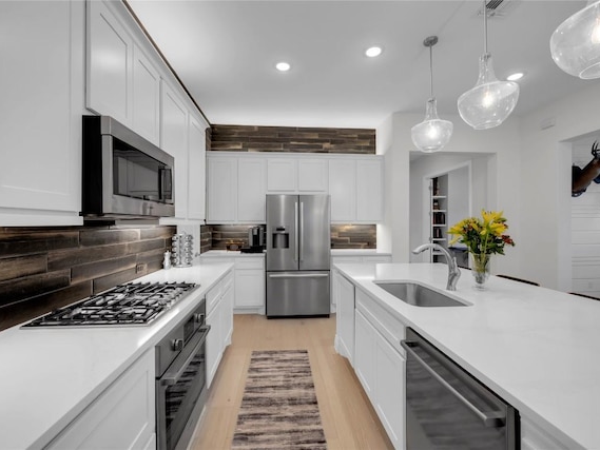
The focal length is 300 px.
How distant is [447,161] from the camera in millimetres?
5518

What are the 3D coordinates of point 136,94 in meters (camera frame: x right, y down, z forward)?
(-0.98, -0.78, 1.81)

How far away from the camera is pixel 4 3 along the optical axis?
0.94 metres

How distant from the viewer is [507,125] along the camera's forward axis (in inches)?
171

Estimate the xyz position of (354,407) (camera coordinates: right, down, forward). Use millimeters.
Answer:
(387, 1290, 2129)

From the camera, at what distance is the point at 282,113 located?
4204mm

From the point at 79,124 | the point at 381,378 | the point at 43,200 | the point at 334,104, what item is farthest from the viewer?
the point at 334,104

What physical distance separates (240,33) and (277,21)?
0.34 meters

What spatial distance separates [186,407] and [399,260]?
3.39 meters

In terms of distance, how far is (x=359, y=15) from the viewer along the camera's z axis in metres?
2.21

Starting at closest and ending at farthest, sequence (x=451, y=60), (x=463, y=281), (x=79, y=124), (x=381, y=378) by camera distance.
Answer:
1. (x=79, y=124)
2. (x=381, y=378)
3. (x=463, y=281)
4. (x=451, y=60)

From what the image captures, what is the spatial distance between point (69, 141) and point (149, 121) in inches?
33.3

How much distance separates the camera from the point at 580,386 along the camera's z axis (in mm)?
749

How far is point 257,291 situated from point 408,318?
311 cm

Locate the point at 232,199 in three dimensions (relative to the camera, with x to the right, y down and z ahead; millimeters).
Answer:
(-983, -368, 4388)

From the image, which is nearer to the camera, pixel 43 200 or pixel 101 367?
pixel 101 367

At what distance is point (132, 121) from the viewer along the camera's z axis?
5.71ft

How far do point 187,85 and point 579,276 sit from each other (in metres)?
5.99

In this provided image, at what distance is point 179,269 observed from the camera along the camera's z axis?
286cm

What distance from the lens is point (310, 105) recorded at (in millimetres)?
3931

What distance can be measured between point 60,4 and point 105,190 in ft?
2.39
